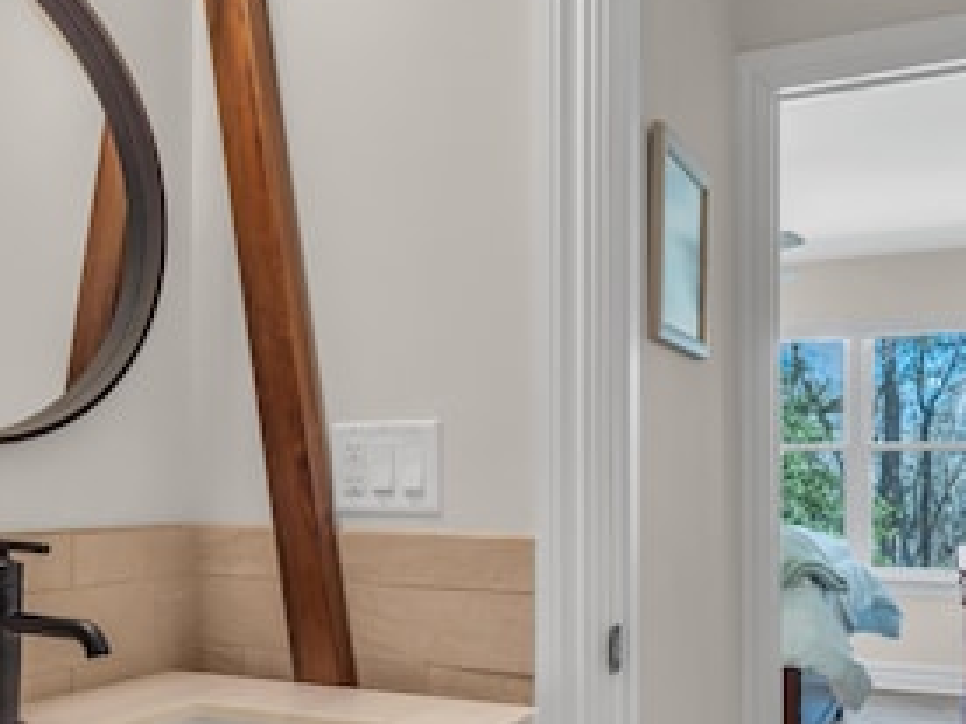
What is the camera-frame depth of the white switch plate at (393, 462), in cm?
133.1
